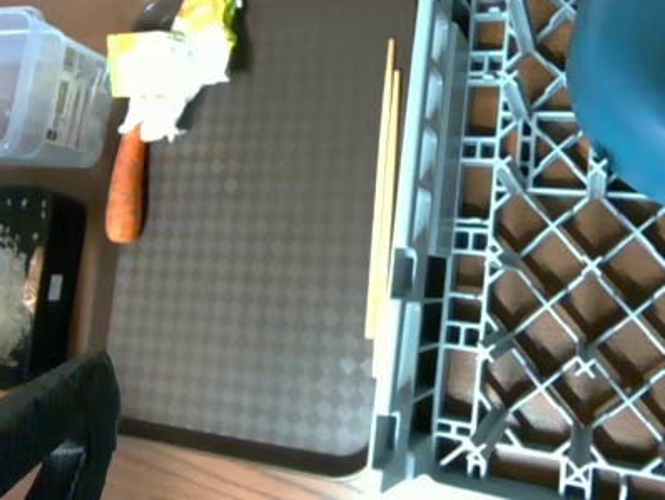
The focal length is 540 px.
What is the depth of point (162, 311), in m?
0.484
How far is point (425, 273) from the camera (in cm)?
35.0
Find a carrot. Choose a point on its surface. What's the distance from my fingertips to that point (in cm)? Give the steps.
Where the fingertips would meet: pixel (404, 395), depth ~ 9.5 cm
Carrot: pixel (127, 179), depth ~ 49.0 cm
Ahead = object depth - fingertip depth = 49.0 - 9.5 = 39.5 cm
Right of the fingertips ~ -25.2 cm
Down from the fingertips ~ -5.0 cm
Distance = sqrt(ahead**2 + right**2 + down**2) = sqrt(39.5**2 + (-25.2)**2 + (-5.0)**2) = 47.1 cm
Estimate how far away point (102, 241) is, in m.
0.521
